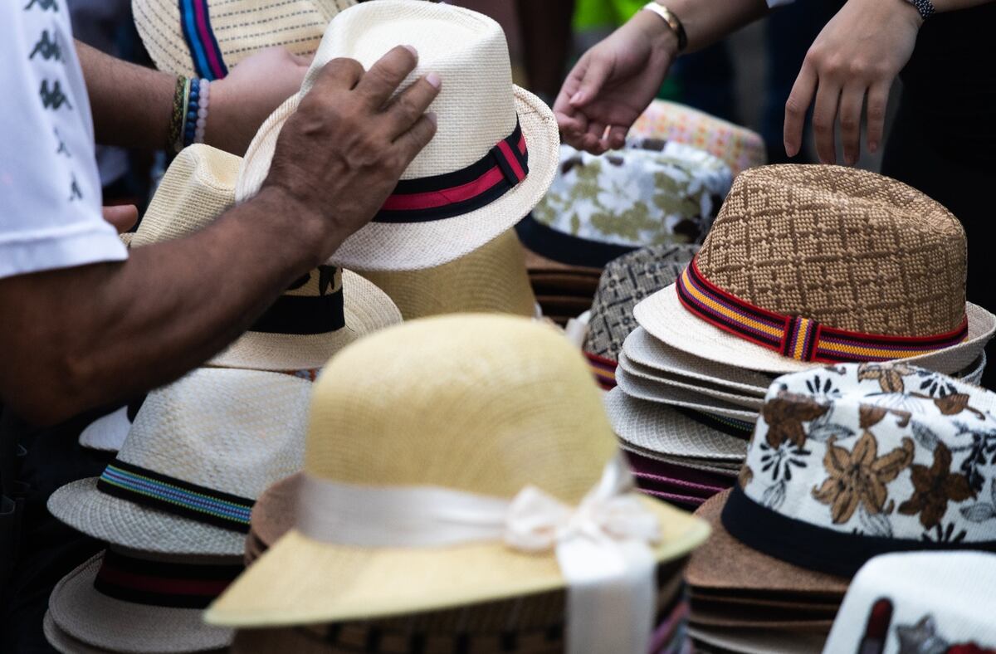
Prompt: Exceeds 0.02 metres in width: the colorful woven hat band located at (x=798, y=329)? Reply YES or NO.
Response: YES

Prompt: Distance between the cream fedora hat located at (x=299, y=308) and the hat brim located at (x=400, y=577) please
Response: around 0.5 metres

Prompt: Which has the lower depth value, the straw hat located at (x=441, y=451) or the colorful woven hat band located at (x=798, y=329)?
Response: the straw hat

